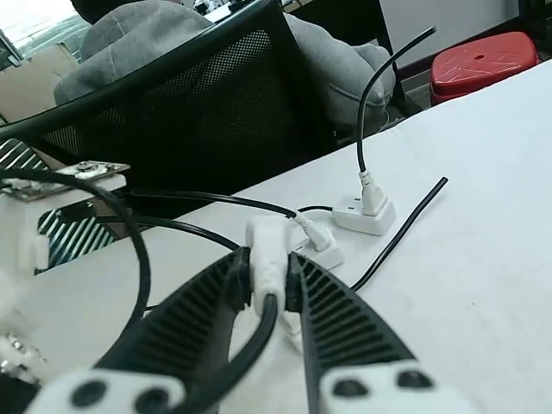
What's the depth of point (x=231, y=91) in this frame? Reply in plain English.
I'd say 569mm.
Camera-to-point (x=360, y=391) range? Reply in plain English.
Looks like 75mm.
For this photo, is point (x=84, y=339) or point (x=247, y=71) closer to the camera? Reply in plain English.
Point (x=84, y=339) is nearer.
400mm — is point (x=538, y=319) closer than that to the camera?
yes
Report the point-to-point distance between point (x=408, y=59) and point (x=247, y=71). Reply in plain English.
1585mm or so.
